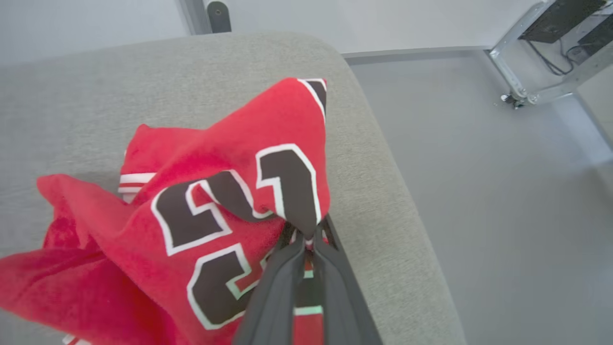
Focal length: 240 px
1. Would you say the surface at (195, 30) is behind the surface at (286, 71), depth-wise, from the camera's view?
Yes.
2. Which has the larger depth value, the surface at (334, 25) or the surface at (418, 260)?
surface at (334, 25)
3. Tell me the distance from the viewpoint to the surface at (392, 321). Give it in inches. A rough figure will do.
8
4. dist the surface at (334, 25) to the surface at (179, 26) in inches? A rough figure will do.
15
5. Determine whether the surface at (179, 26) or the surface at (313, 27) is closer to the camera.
surface at (179, 26)
